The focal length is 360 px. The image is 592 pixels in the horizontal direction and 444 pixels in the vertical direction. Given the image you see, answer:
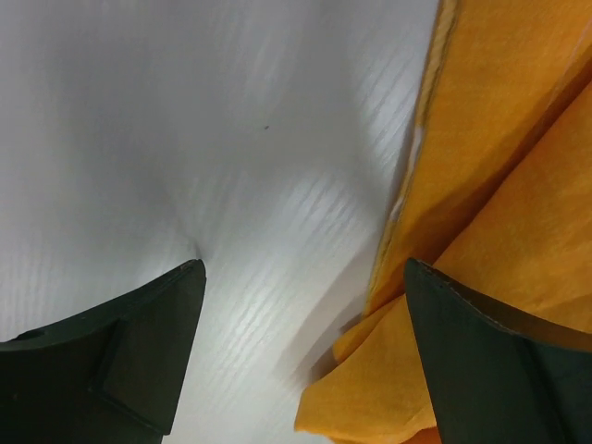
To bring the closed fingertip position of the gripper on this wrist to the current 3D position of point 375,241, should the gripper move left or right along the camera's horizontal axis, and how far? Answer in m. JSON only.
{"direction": "right", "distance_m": 0.032}

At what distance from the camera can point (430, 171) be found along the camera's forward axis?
13.4 centimetres

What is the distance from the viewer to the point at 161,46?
0.10 metres

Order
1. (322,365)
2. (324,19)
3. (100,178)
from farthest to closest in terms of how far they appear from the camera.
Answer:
(322,365)
(100,178)
(324,19)

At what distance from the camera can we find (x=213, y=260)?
0.15m

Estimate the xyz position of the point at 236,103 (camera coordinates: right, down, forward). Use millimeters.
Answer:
(-21, -39, 116)

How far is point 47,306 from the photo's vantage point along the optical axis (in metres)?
0.16

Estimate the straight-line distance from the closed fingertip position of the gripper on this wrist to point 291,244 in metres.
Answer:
0.01

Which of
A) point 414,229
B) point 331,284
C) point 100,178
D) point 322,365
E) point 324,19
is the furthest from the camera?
point 322,365

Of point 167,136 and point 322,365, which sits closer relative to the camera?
point 167,136

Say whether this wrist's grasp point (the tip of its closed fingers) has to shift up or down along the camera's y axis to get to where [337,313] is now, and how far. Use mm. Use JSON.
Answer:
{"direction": "down", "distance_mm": 27}

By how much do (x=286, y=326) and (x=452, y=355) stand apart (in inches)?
3.90

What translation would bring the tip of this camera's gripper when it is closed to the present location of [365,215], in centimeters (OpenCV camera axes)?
(2.6, -2.2, 0.0)

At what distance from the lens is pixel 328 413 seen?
0.572 ft

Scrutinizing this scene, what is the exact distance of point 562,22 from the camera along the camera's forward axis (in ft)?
0.34

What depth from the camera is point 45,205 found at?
0.13 m

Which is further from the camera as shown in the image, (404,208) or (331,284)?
(331,284)

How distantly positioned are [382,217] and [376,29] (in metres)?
0.07

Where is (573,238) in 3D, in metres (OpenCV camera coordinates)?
(0.090, 0.005, 0.117)

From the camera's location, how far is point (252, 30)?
10.5 cm

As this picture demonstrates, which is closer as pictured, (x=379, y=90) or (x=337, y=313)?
(x=379, y=90)

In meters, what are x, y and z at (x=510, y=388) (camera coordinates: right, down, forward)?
(0.042, 0.033, 0.072)

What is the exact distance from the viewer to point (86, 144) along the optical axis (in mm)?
118

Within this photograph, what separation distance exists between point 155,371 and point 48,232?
0.245 feet

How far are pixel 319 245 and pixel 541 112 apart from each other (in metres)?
0.09

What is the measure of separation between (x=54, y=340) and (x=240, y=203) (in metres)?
0.08

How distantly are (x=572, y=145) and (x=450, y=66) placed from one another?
0.05m
